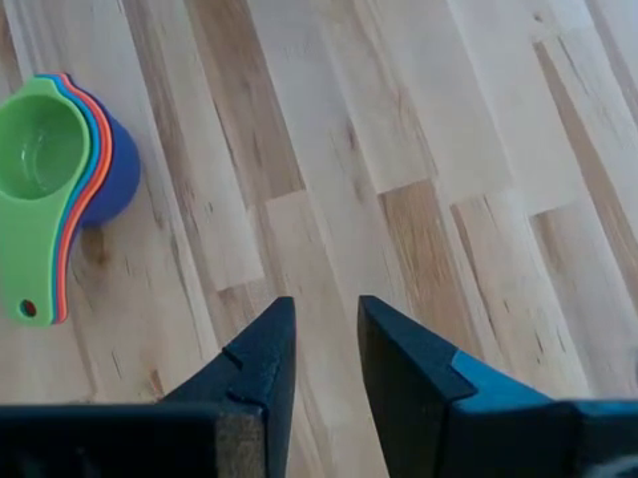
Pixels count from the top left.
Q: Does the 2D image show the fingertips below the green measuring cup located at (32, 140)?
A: Yes.
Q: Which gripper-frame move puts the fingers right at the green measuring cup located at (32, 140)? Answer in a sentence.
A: Relative to the gripper's fingertips, the green measuring cup is positioned 16.8 cm to the left, 2.1 cm up and 17.0 cm forward.
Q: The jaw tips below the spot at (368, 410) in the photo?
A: No.
